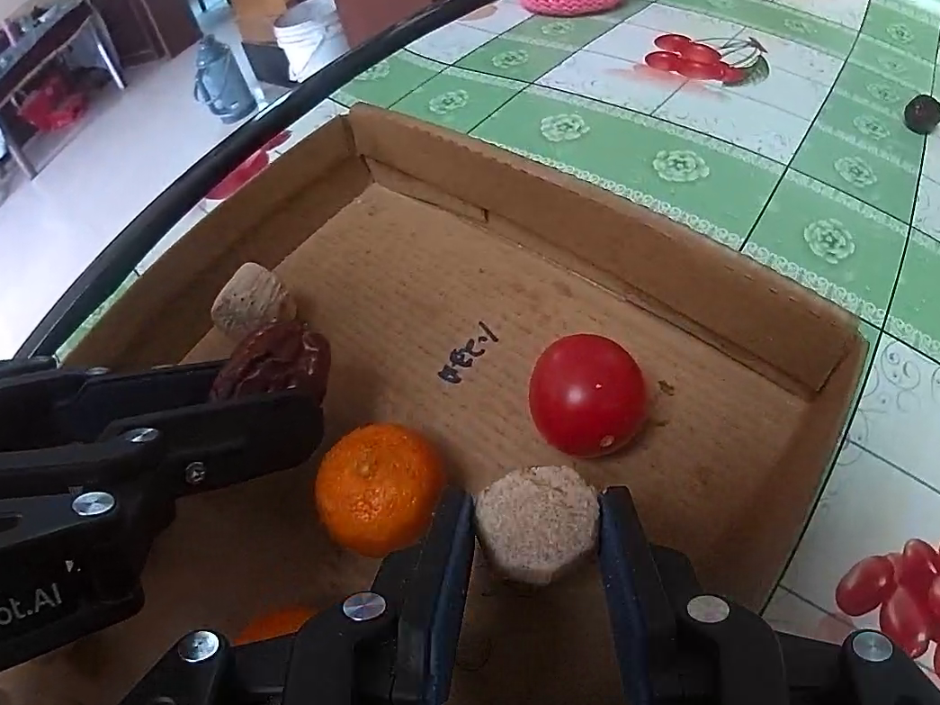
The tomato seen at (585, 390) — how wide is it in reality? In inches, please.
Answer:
I'd estimate 1 in.
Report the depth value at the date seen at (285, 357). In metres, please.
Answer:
0.13 m.
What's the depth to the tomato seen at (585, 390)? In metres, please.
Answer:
Depth: 0.13 m.
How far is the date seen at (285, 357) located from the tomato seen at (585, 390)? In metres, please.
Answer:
They're about 0.07 m apart.
